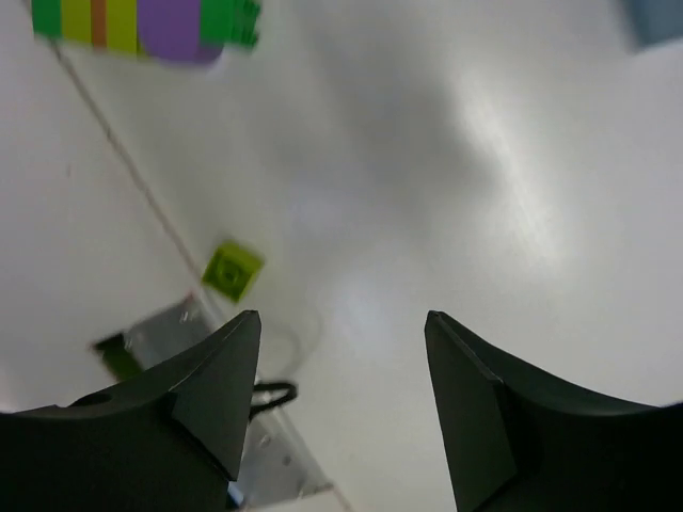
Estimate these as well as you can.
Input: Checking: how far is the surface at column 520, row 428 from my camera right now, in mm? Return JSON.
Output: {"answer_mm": 70}
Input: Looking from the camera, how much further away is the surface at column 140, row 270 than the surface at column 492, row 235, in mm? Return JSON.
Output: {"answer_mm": 49}
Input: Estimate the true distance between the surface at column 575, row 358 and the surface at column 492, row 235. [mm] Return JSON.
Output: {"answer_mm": 108}
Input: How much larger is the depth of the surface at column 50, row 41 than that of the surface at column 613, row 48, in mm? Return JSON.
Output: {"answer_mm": 53}
